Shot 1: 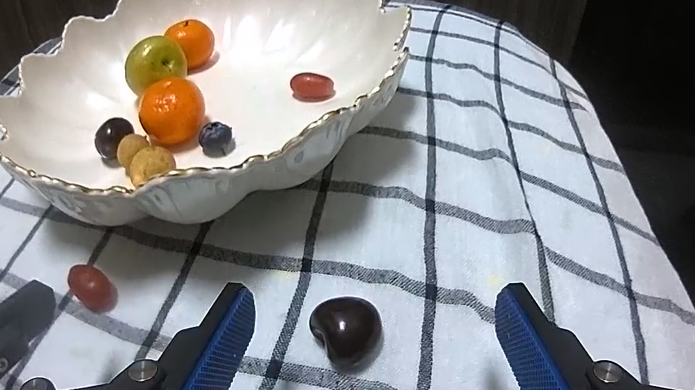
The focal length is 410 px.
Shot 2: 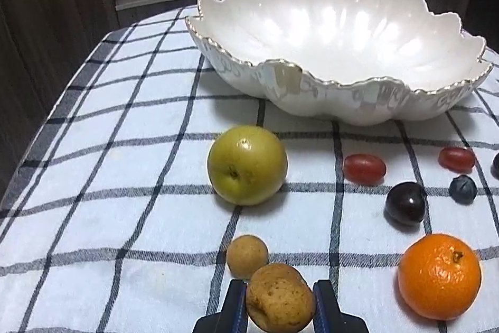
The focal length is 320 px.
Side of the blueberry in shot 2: right.
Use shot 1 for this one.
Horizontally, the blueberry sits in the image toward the left.
